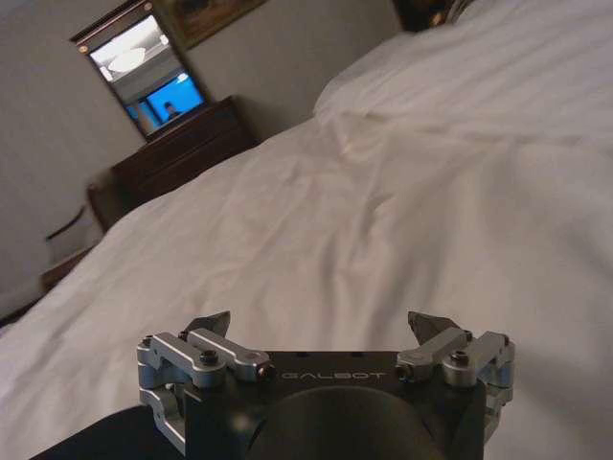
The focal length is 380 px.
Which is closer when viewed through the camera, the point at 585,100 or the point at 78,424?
the point at 585,100

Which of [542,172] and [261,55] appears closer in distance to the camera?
[542,172]

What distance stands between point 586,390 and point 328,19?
11.796 ft

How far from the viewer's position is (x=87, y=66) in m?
3.183

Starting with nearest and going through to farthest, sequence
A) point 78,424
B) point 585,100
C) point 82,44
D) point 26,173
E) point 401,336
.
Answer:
point 401,336
point 585,100
point 78,424
point 82,44
point 26,173

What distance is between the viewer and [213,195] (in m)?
1.023

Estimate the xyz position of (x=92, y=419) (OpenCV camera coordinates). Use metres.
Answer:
(-0.217, 0.193, 0.384)

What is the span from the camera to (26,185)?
349.7 centimetres

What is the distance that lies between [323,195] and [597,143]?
0.369 meters

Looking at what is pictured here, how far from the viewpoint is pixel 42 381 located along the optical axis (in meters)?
0.512

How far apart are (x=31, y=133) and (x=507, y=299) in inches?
162.92

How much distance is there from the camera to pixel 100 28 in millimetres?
3040

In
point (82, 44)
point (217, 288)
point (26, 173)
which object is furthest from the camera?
point (26, 173)

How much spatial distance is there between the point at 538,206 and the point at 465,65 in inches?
11.76

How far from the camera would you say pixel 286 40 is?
3254mm

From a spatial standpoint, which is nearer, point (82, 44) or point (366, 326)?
point (366, 326)

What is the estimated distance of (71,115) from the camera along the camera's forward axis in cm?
331.2

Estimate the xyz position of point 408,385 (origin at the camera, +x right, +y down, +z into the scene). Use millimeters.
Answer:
(36, 51, 125)

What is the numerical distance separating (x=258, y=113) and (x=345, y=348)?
11.204ft

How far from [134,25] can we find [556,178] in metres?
3.618

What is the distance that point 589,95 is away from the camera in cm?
30.4

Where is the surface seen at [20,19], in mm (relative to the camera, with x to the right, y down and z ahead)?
(-2284, -1736, 3024)

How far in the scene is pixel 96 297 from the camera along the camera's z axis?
2.391 ft
